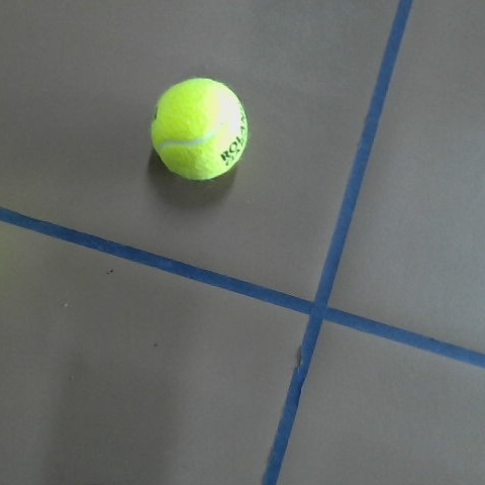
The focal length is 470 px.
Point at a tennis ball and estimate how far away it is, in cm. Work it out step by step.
Position in the image: (198, 130)
Edges: (200, 78), (200, 179)
Size in the image = 179 - 78 = 101 px
Actual size: about 6.6 cm
Distance = focal length * actual size / size in the image = 470 * 6.6 / 101 = 30.7 cm
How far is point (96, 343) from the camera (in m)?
0.353
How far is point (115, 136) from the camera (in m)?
0.365
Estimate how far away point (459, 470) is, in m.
0.342
